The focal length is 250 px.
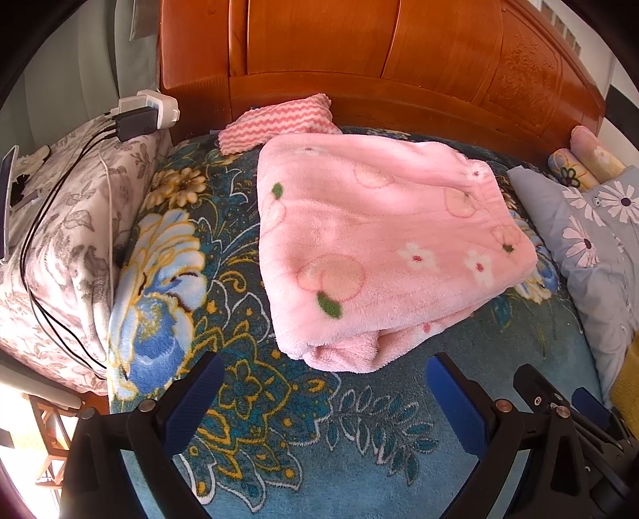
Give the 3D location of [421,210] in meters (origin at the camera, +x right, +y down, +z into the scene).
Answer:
(0.093, -0.067, 0.212)

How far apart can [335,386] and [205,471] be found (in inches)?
5.13

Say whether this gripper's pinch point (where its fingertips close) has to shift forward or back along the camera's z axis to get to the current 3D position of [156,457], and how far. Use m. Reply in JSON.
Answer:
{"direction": "back", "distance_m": 0.089}

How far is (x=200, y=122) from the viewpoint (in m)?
0.37

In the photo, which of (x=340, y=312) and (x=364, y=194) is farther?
(x=364, y=194)

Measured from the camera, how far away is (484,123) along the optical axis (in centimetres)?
47.2

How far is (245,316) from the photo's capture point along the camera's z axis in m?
0.21

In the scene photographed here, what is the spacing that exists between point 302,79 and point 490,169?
1.208 ft

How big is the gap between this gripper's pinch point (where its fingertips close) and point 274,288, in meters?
0.06

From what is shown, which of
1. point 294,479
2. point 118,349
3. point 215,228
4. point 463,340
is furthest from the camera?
point 215,228

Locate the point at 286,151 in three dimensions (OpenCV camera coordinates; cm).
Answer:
(-3.7, -13.5, 22.7)

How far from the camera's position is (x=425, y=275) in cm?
16.4

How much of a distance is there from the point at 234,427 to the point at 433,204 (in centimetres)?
26.3

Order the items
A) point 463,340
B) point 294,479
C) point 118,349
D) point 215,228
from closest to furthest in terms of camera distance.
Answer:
1. point 294,479
2. point 118,349
3. point 463,340
4. point 215,228

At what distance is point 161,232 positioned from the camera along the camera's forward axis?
240mm

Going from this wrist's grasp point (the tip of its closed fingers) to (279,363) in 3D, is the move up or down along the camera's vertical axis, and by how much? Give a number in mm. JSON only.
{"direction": "down", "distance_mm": 32}

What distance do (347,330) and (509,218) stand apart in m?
0.23

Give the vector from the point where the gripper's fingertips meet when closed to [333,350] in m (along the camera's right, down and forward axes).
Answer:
(0.008, 0.017, 0.049)

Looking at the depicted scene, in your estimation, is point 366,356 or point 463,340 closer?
point 366,356

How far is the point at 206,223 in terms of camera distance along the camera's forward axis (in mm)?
253

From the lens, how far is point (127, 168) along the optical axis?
0.21 metres

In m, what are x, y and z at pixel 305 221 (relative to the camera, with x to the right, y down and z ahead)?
(-0.013, -0.046, 0.183)

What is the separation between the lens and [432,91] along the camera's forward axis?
394 mm

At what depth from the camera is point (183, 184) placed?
0.930 feet

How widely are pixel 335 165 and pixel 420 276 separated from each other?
0.429 ft

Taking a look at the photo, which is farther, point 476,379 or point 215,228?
point 215,228

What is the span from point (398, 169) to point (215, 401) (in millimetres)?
281
